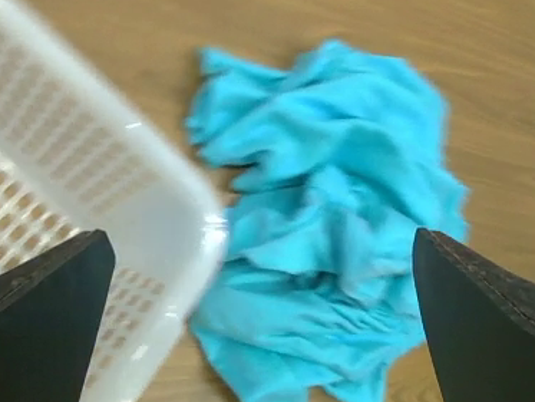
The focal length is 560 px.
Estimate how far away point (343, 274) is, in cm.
36.0
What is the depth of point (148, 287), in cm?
28.5
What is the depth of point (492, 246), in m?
0.530
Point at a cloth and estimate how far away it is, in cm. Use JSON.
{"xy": [310, 306], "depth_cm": 36.9}
